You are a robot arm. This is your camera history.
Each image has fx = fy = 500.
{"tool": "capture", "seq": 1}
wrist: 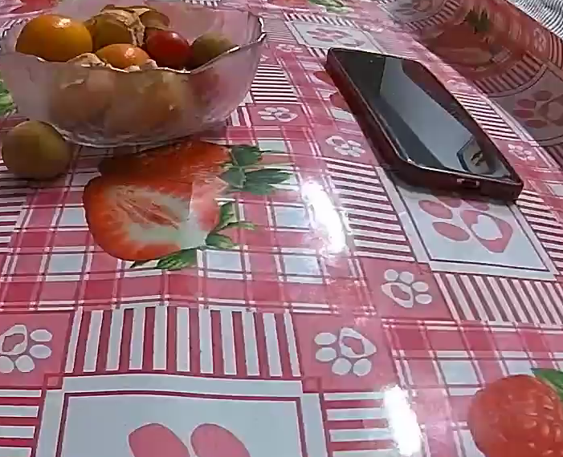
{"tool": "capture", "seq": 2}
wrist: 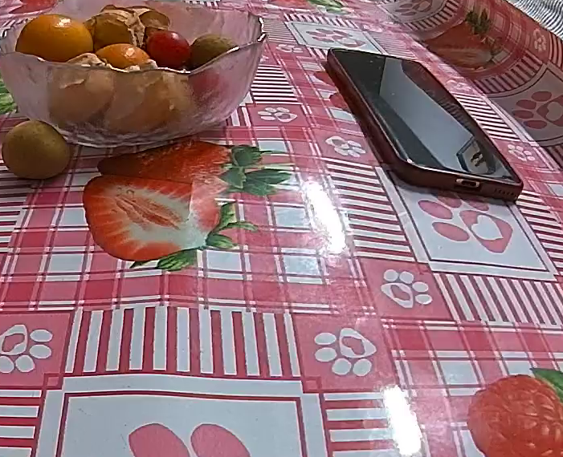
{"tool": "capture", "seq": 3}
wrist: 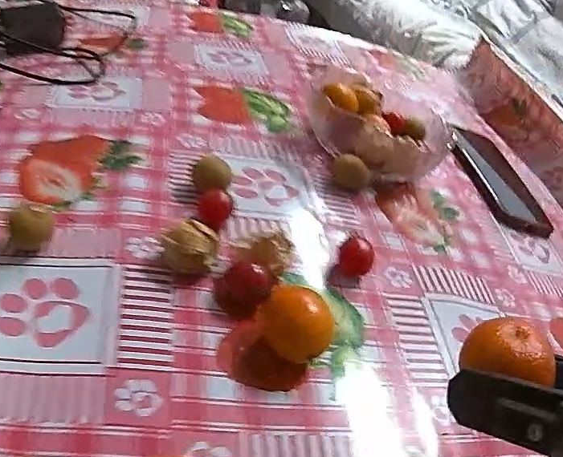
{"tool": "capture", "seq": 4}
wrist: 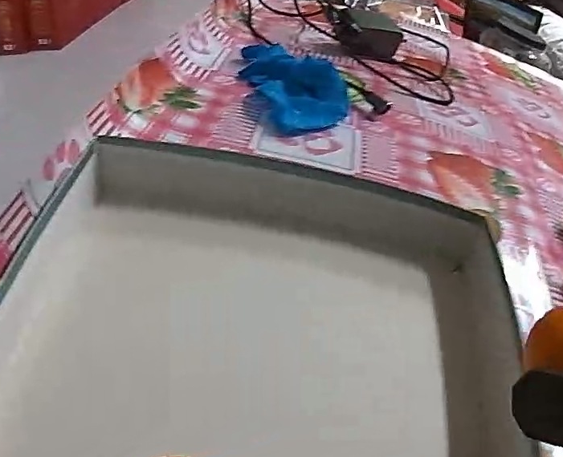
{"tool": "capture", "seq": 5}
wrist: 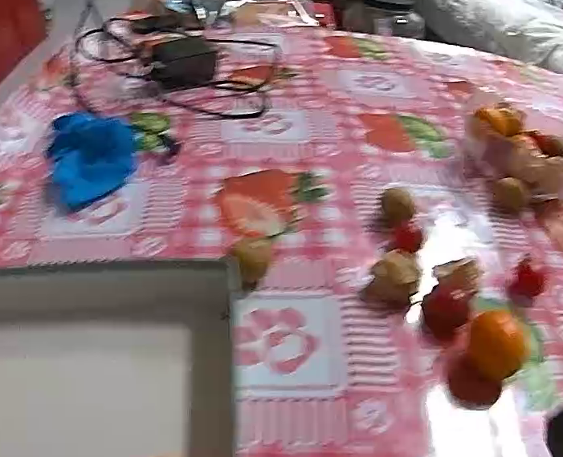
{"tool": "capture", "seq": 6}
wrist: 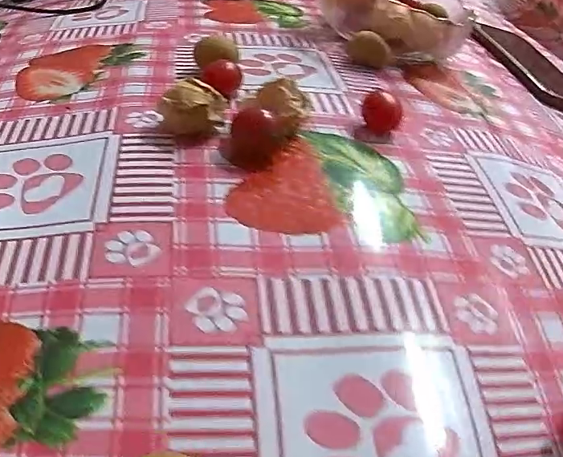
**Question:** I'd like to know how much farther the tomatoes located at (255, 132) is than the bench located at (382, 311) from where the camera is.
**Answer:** Close to 4.8 cm.

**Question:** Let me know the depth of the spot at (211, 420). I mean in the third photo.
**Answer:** Depth: 19.5 cm.

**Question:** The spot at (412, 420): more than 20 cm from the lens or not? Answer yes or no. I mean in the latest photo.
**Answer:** No

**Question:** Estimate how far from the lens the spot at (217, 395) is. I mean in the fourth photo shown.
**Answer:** Roughly 18.0 cm.

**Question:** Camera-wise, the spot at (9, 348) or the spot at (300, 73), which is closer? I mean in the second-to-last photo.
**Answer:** The spot at (9, 348) is nearer the lens.

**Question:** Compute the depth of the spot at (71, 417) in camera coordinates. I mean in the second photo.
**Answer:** About 11.1 cm.

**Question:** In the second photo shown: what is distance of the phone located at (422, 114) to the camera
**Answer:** Somewhere near 27.4 cm.

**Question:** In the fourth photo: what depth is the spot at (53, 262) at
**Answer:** Maybe 20.1 cm.

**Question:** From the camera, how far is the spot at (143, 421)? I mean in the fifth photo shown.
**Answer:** 21.0 cm or so.

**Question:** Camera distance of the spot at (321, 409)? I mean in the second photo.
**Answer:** It's 12.8 cm away.

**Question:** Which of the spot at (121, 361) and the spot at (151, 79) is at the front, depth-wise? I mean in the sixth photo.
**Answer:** I'd say the spot at (121, 361).

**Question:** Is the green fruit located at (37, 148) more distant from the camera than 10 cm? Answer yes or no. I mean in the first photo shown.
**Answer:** Yes

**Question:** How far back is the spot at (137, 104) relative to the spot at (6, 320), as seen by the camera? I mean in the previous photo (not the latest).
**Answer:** That's about 23.6 cm.

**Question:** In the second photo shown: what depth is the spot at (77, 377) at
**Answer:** It's 12.1 cm away.

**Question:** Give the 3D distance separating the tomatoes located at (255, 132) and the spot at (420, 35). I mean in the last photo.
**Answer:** Estimated: 19.0 cm.

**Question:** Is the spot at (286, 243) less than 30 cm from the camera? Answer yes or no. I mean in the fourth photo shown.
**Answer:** Yes

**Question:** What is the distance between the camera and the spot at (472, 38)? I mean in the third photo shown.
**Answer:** Around 163.4 cm.

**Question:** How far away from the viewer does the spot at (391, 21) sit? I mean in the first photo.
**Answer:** Roughly 48.2 cm.

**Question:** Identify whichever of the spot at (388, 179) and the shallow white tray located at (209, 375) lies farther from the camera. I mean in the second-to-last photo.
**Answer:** That would be the spot at (388, 179).

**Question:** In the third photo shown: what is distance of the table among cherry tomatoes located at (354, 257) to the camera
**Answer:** Estimated at 28.6 cm.

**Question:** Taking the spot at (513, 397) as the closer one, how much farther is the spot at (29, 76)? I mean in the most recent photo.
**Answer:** 13.0 cm farther.

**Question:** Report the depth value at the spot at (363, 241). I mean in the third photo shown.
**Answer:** Its depth is about 29.2 cm.

